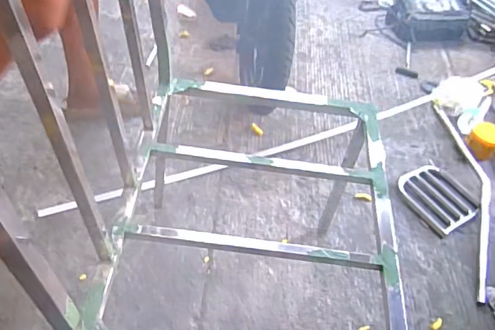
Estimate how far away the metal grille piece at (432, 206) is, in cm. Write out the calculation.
Edges: (411, 170), (465, 224)
Real size ≈ 25.9 cm
Size in pixels = √((465 − 411)² + (224 − 170)²) = 76 px
Focal length ≈ 460 px
Distance = focal length × real size / size in pixels = 460 × 25.9 / 76 = 156.8 cm
